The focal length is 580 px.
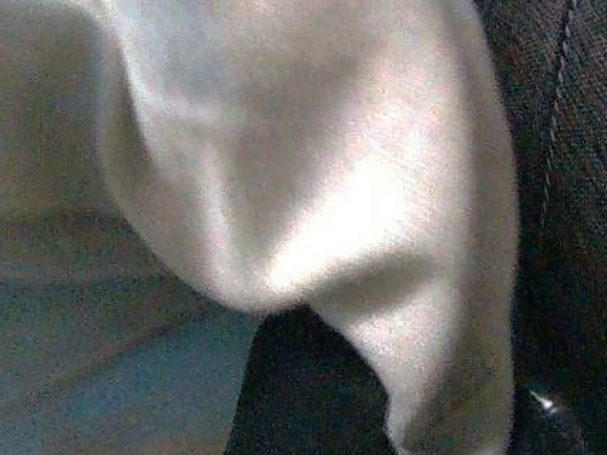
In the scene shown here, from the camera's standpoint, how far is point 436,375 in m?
0.061

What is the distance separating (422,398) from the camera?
0.201 ft

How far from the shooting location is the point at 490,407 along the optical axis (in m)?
0.065

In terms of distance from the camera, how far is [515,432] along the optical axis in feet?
0.216

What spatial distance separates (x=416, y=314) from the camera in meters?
0.060

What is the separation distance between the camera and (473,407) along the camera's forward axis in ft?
0.207

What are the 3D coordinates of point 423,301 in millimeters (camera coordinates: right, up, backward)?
(12, -8, -60)

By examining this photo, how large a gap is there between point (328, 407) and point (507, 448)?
22mm

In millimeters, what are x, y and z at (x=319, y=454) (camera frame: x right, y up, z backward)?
(2, -22, -60)

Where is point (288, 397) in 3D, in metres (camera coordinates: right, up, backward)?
(-0.001, -0.017, -0.062)

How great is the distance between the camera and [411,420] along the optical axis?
62 millimetres

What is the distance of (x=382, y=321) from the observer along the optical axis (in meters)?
0.062

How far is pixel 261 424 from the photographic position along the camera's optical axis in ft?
0.203
